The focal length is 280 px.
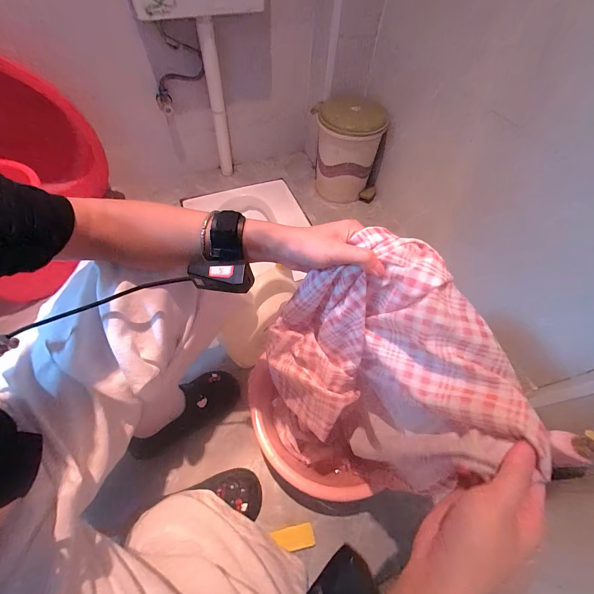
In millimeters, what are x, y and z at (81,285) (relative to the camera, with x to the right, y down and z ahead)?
(-272, -14, 350)

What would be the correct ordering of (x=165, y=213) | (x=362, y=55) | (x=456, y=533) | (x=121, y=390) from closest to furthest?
(x=456, y=533)
(x=165, y=213)
(x=121, y=390)
(x=362, y=55)

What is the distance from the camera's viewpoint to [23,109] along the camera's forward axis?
764 millimetres

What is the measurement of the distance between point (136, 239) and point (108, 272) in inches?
3.11

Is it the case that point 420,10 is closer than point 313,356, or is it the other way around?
point 313,356

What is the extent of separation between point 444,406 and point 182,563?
0.38 m

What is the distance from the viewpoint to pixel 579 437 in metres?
0.54

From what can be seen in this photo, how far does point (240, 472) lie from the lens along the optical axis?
0.62 m

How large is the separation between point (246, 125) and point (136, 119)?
414mm

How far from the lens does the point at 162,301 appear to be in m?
0.37

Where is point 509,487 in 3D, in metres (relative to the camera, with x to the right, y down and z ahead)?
(0.160, 0.143, 0.208)

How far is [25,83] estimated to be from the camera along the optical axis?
72.8 cm

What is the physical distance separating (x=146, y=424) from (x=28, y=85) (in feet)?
3.05

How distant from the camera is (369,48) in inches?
35.24

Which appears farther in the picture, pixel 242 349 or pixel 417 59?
pixel 417 59

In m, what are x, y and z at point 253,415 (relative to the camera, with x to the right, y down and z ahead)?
(-0.089, 0.243, 0.567)

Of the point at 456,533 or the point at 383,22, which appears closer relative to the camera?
the point at 456,533

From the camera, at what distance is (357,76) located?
985 millimetres

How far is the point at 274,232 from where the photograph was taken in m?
0.30

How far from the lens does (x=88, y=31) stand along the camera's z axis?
0.82 m

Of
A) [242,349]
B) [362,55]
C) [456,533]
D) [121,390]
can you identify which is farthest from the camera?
[362,55]

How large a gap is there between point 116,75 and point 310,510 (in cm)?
138.6

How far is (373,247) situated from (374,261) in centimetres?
2.2
